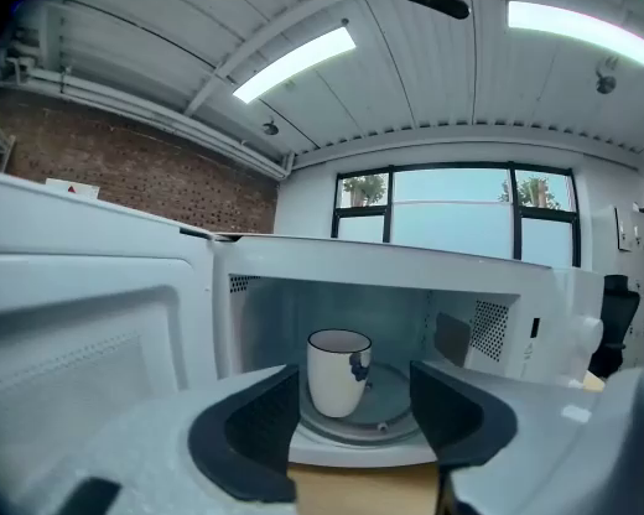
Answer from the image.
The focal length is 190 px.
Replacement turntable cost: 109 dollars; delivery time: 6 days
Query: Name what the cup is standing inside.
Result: An open microwave
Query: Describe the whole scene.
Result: An open white microwave holds a white cup with a dark rim and a blue pattern, and a gripper's two dark-tipped jaws reach towards it. Behind the microwave are a brick wall, a white wall with windows, and a black chair at the right. Long bright lights hang from a white ceiling.
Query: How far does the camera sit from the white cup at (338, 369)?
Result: 0.18 meters
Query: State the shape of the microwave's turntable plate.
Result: Round and flat
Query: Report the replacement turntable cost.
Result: 109 dollars
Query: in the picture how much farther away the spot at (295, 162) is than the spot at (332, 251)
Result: 2.90 meters
